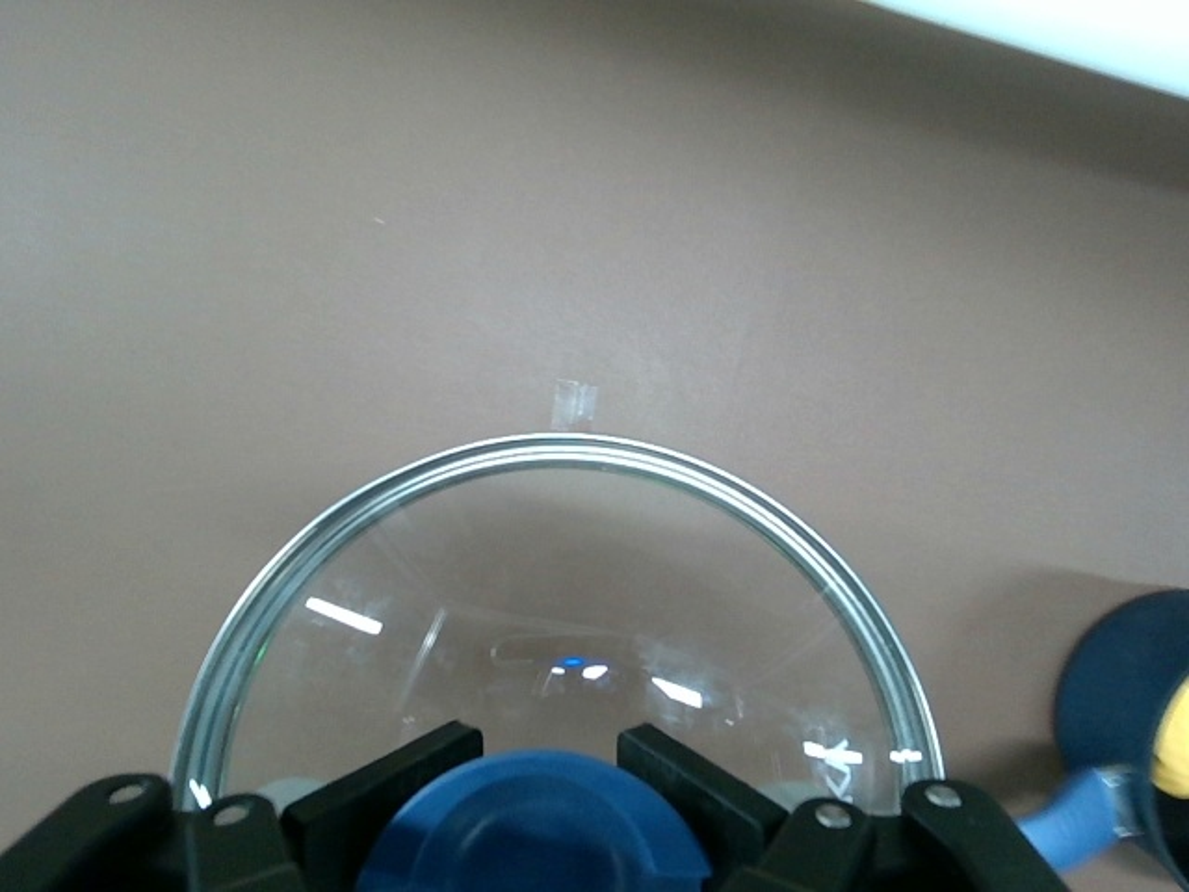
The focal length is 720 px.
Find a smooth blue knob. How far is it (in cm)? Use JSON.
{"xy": [535, 827], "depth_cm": 11.3}
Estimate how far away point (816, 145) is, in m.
0.426
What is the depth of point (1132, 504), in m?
0.436
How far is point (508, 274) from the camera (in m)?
0.423
